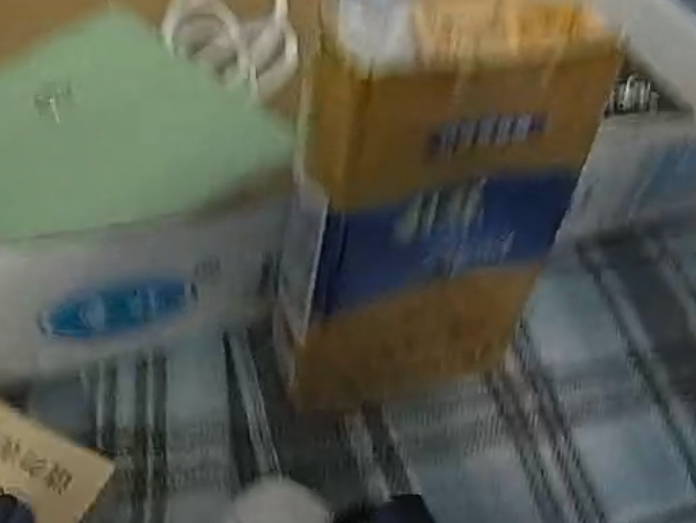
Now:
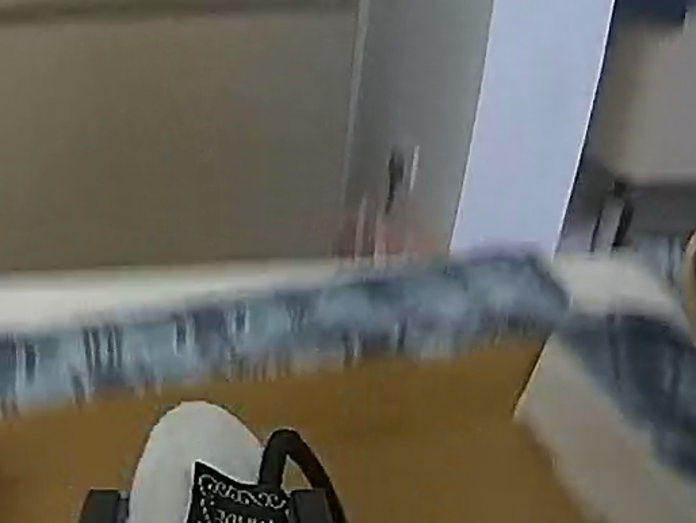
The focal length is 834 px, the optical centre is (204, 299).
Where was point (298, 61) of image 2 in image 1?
out of view
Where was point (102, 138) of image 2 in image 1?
out of view
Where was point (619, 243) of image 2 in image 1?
out of view
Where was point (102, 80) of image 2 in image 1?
out of view
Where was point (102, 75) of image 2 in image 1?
out of view
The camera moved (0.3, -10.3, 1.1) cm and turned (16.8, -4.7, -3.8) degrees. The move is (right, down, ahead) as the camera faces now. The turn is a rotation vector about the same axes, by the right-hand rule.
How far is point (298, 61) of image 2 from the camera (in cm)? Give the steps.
Match in image 1: out of view, so can't triangulate
Estimated depth ≈ 105.9 cm
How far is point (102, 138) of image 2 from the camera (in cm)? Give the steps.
Match in image 1: out of view, so can't triangulate
Estimated depth ≈ 107.0 cm
